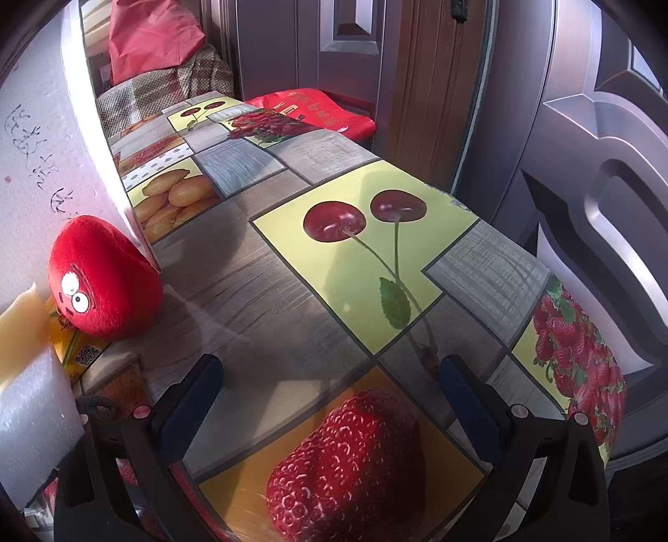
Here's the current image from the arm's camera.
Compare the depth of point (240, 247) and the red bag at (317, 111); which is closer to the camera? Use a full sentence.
Measured from the camera, the closer of point (240, 247) and the red bag at (317, 111) is point (240, 247).
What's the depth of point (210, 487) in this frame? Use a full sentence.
In this image, the depth of point (210, 487) is roughly 3.0 inches.
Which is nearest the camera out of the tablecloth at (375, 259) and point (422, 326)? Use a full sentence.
Comparing the tablecloth at (375, 259) with point (422, 326), the nearer to the camera is point (422, 326).
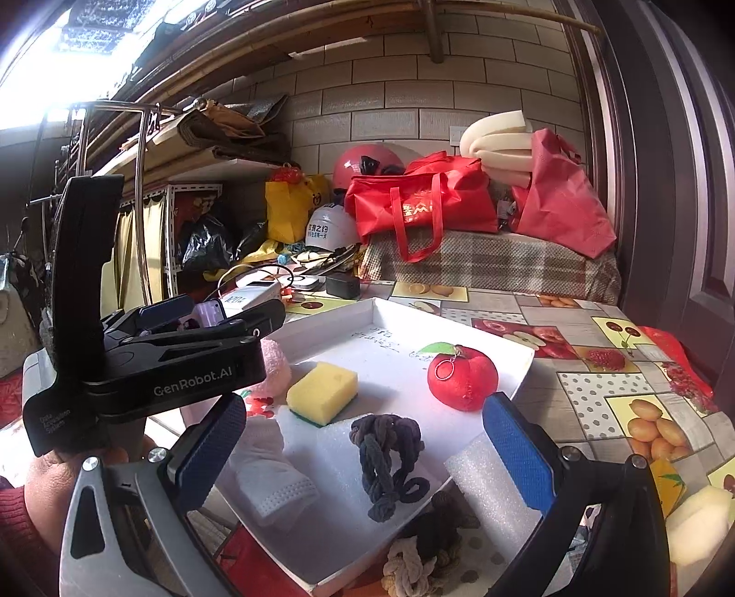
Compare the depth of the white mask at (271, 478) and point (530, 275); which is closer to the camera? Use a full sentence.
Measured from the camera, the closer of the white mask at (271, 478) and point (530, 275) is the white mask at (271, 478).
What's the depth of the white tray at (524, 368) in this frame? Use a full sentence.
In this image, the depth of the white tray at (524, 368) is roughly 10.1 inches.
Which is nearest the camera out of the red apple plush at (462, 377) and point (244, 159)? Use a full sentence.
Comparing the red apple plush at (462, 377) with point (244, 159), the nearer to the camera is the red apple plush at (462, 377).
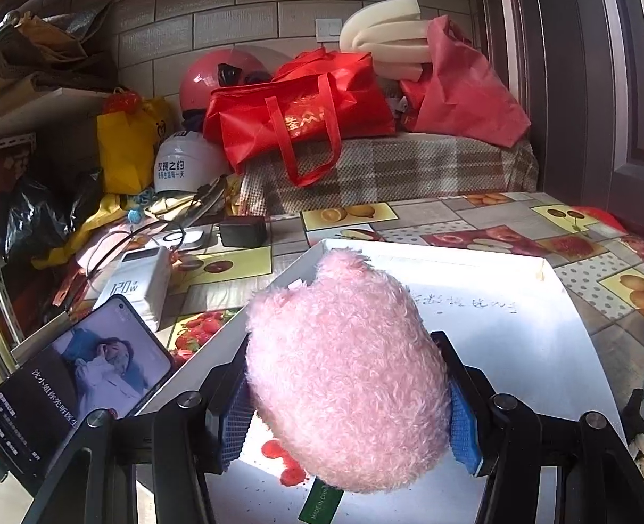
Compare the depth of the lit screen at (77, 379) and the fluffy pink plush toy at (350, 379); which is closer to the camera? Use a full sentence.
Measured from the camera, the closer of the lit screen at (77, 379) and the fluffy pink plush toy at (350, 379) is the fluffy pink plush toy.
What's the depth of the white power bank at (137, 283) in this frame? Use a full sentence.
In this image, the depth of the white power bank at (137, 283) is roughly 12.1 inches.
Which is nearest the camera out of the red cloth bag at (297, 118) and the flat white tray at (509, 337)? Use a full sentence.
Comparing the red cloth bag at (297, 118) with the flat white tray at (509, 337), the nearer to the camera is the flat white tray.
